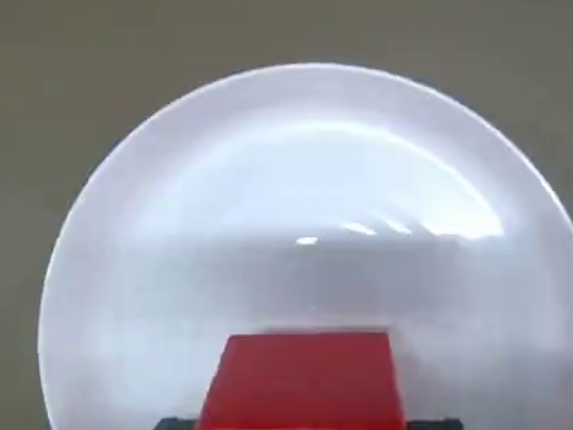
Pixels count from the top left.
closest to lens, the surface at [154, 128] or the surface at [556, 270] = The surface at [556, 270]
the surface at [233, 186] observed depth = 201 mm
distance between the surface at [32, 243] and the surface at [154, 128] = 68 mm
